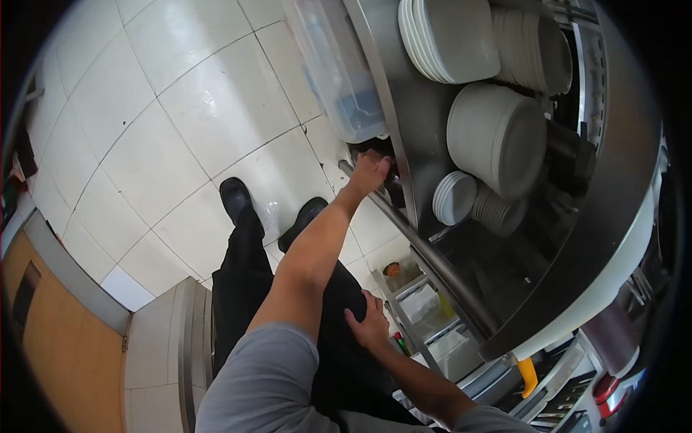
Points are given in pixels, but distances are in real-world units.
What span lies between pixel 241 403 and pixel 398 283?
147.6 centimetres

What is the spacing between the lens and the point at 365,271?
1378 mm

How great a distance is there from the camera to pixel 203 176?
2.337 feet

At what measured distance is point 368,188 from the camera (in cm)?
50.2

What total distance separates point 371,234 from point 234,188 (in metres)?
0.74

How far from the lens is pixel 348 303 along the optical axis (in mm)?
621

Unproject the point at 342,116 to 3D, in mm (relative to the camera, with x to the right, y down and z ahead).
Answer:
(9, -197, 381)

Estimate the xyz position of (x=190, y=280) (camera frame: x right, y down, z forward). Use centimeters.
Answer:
(-74.4, 29.1, 91.2)

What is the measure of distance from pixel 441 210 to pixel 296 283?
11.78 inches

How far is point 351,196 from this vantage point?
0.48m

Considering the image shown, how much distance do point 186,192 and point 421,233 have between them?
803 mm

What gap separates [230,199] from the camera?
0.78 m

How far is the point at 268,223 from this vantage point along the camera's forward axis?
914mm

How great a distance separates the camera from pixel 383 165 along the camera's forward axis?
1.602 ft

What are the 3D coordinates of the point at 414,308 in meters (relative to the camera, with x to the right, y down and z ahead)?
(0.470, 0.532, 1.241)

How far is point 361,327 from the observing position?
0.50 meters

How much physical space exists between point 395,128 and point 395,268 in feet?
3.81
